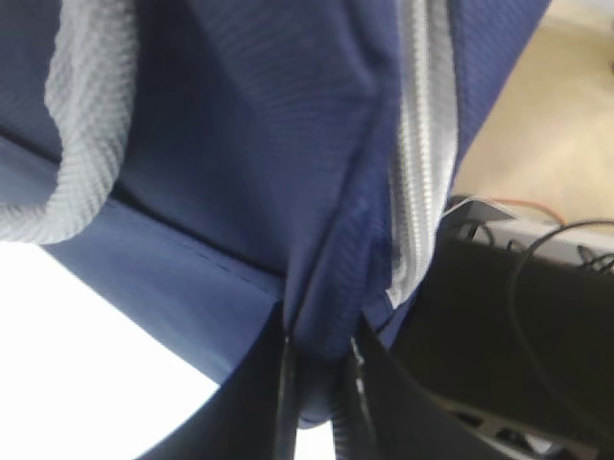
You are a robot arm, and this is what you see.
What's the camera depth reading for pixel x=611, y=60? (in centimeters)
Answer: The estimated depth of pixel x=611, y=60 from the camera is 137.7 centimeters.
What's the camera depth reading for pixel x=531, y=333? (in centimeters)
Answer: The estimated depth of pixel x=531, y=333 from the camera is 64.1 centimeters.
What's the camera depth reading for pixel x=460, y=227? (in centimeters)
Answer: The estimated depth of pixel x=460, y=227 from the camera is 102.7 centimeters.
